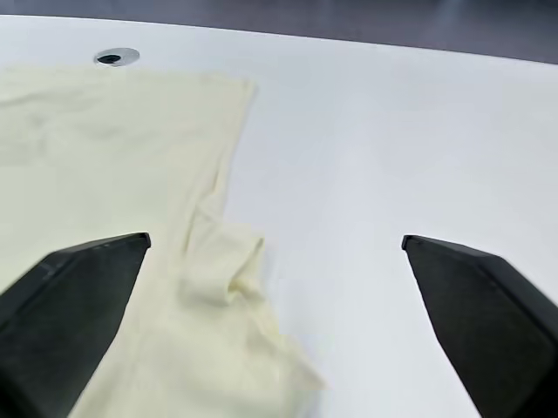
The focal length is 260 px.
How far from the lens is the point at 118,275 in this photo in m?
0.08

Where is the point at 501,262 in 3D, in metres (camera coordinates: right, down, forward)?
(0.054, 0.010, 0.064)

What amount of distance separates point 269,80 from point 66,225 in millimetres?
284

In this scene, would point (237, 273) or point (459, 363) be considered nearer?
point (459, 363)

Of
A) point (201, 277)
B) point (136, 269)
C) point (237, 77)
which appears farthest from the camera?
point (237, 77)

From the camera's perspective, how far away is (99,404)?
12.5 cm

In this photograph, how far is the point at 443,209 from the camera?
22.1cm

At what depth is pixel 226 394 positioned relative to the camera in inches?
5.12

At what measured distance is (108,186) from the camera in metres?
0.22

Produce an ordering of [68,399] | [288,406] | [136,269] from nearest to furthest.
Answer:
[68,399], [136,269], [288,406]

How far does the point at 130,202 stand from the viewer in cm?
21.0

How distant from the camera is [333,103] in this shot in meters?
0.32

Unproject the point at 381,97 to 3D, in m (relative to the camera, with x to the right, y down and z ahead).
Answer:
(0.130, -0.160, 0.336)

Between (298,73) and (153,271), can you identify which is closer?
(153,271)

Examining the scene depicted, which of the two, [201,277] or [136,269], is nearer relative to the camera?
[136,269]

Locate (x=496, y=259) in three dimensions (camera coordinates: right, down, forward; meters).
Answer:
(0.054, 0.009, 0.065)

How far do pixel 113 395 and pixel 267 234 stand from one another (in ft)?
0.41

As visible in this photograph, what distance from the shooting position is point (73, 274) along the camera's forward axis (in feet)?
0.21

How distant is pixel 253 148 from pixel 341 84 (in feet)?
0.59

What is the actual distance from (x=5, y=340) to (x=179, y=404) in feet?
0.34

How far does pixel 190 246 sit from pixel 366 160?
0.593ft

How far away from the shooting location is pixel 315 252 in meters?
0.19

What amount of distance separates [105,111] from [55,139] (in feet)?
0.20
